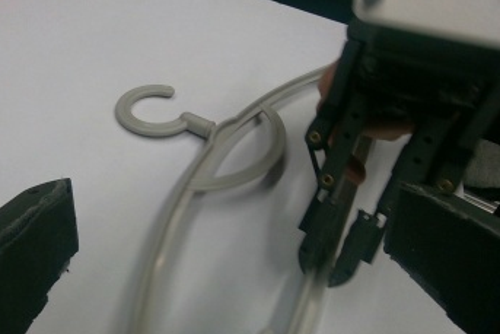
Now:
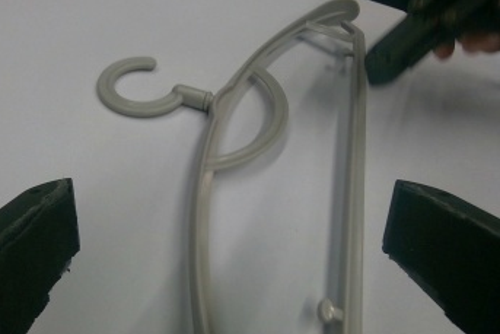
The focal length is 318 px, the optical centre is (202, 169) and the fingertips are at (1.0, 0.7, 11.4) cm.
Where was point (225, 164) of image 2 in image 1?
[205, 187]
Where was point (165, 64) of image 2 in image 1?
[182, 93]
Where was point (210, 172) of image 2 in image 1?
[190, 193]
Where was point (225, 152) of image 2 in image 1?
[212, 177]
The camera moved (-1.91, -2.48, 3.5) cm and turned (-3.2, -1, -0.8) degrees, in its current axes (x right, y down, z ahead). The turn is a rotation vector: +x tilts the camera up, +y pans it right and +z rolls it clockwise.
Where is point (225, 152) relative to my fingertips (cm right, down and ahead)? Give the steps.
Match in image 1: (212, 177)
Lens distortion: small
With the camera's turn undone = (212, 177) rotated by (3.2, 1, 0.8) degrees = (218, 159)
Disparity in x = 218 − 225 = -7 px, too small to triangulate
Estimated depth ≈ 21.0 cm
Right of the camera = (x − centre x) × depth / focal length = (225 − 202) × 21.0 / 318 = 1.5 cm
Down from the camera = (y − centre y) × depth / focal length = (152 − 169) × 21.0 / 318 = -1.1 cm
Offset = (right, down, depth) − fingertips = (1.5, -1.1, 21.0) − (1.0, 0.7, 11.4) = (0.5, -1.8, 9.6) cm
Would closing now pinch that exact spot? no
